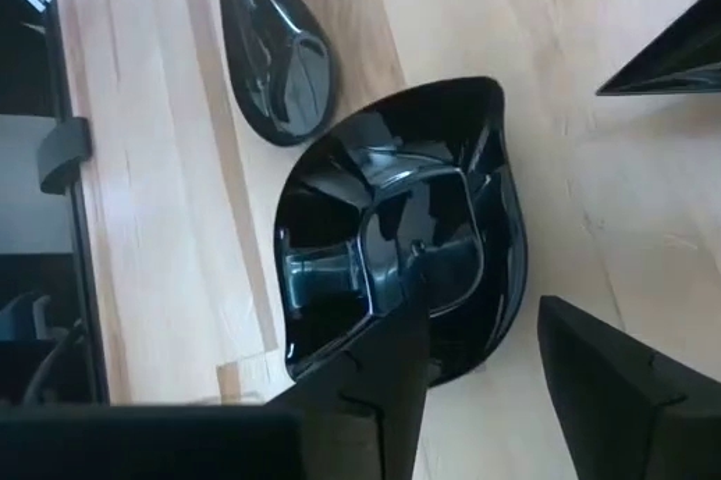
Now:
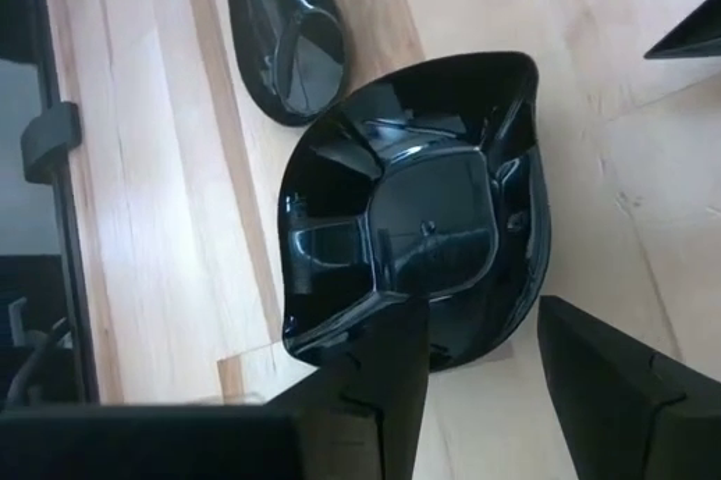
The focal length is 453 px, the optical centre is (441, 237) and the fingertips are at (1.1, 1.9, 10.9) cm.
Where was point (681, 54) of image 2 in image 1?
[628, 92]
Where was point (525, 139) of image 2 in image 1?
[495, 157]
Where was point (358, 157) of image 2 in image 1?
[348, 186]
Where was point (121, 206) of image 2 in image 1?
[128, 217]
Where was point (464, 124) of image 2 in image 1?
[449, 150]
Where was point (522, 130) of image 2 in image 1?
[492, 147]
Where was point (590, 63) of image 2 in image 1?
[558, 88]
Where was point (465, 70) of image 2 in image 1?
[442, 97]
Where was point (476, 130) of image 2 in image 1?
[457, 151]
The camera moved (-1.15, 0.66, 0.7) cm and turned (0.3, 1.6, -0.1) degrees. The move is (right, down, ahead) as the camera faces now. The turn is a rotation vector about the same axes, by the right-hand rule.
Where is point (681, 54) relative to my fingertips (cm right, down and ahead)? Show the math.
In image 1: (628, 92)
Lens distortion: small
With the camera's turn undone = (628, 92) rotated by (-0.3, -1.6, 0.1) degrees = (613, 97)
Disparity in x = 613 - 681 = -68 px
Pixels from centre = 613 - 441 = 172 px
Depth = (focal length · move right - pixels from centre · move ahead) / disparity = (453 · (-1.15) - 172 · 0.7) / (-68) = (-520.95 - 120.4) / (-68) = -641.35 / (-68) = 9.4 cm
Right of the camera = (x - centre x) · depth / focal length = (681 - 441) · 9.4 / 453 = 5.0 cm
Down from the camera = (y - centre y) · depth / focal length = (54 - 237) · 9.4 / 453 = -3.8 cm
Offset = (right, down, depth) - fingertips = (5.0, -3.8, 9.4) - (1.1, 1.9, 10.9) = (3.9, -5.7, -1.5) cm
Would closing now pinch that exact spot? no
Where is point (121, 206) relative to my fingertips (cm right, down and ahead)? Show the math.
In image 1: (128, 217)
Lens distortion: small
With the camera's turn undone = (128, 217) rotated by (-0.3, -1.6, 0.1) degrees = (109, 218)
Disparity in x = 109 - 121 = -12 px
Pixels from centre = 109 - 441 = -332 px
Depth = (focal length · move right - pixels from centre · move ahead) / disparity = (453 · (-1.15) - (-332) · 0.7) / (-12) = (-520.95 - (-232.4)) / (-12) = -288.55 / (-12) = 24.0 cm
Right of the camera ≈ -17.1 cm
Down from the camera ≈ -1.7 cm
Offset = (right, down, depth) - fingertips = (-17.1, -1.7, 24.0) - (1.1, 1.9, 10.9) = (-18.2, -3.6, 13.1) cm
Would closing now pinch that exact spot? no
